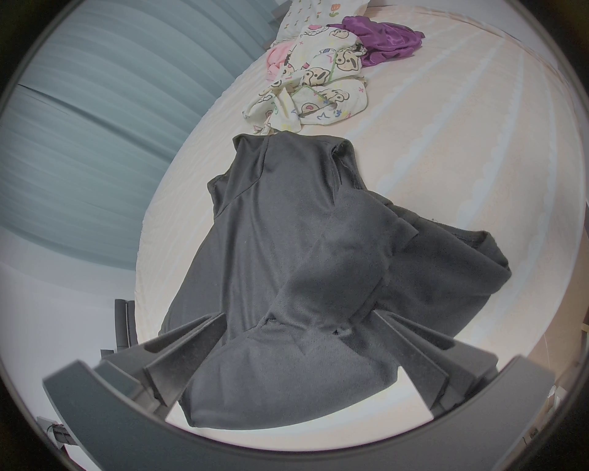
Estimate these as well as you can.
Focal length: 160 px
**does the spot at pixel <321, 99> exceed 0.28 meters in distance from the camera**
no

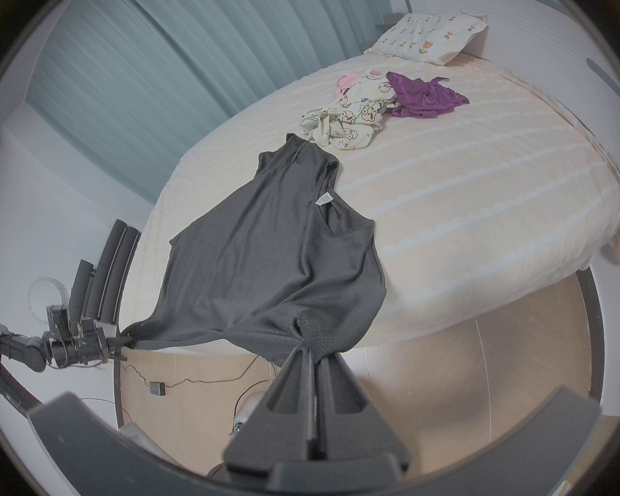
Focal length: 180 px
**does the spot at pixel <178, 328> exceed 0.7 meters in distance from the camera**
no

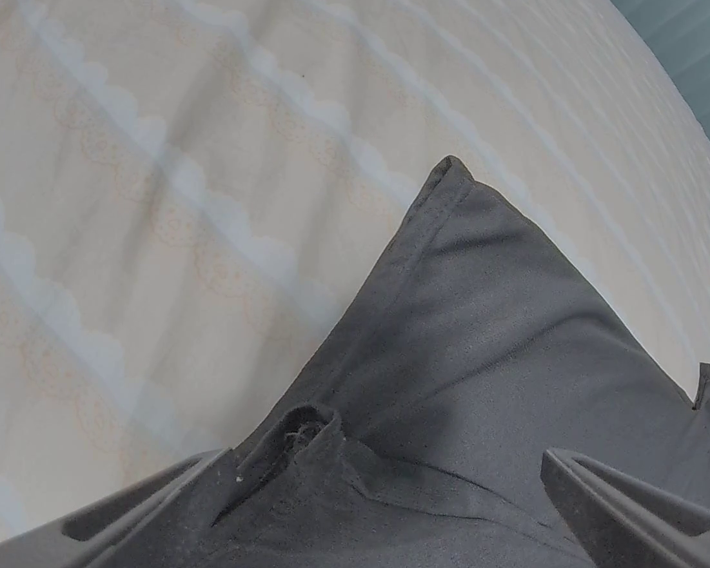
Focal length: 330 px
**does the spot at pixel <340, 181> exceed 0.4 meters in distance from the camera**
no

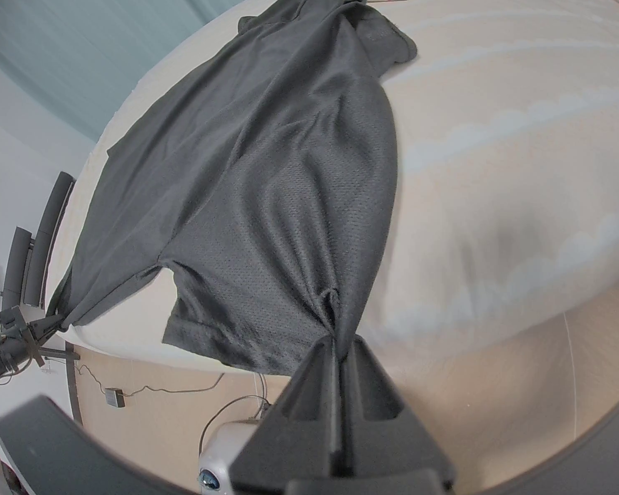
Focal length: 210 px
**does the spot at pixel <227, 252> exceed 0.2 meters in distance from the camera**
no

